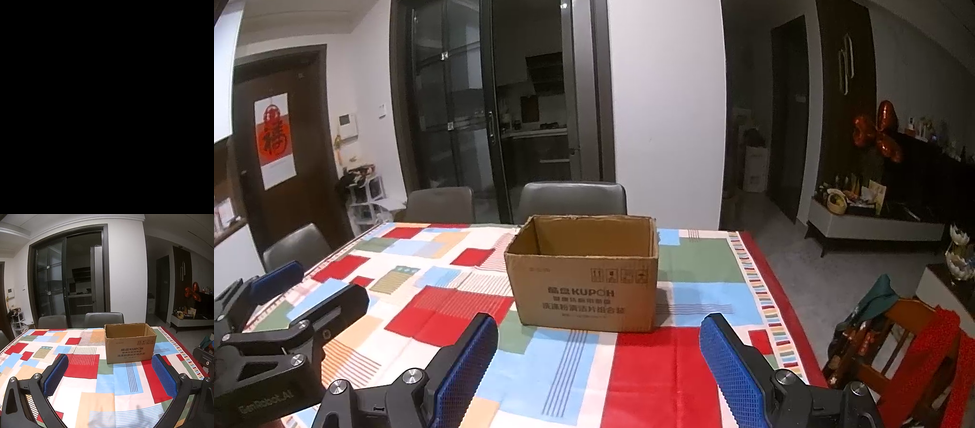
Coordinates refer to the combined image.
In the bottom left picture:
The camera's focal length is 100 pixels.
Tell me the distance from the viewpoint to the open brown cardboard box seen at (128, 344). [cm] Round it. 42 cm
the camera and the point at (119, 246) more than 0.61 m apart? yes
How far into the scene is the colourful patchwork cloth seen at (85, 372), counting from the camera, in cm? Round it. 41 cm
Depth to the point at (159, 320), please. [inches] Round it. 119 in
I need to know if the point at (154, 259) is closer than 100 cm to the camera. no
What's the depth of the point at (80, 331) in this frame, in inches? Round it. 32 in
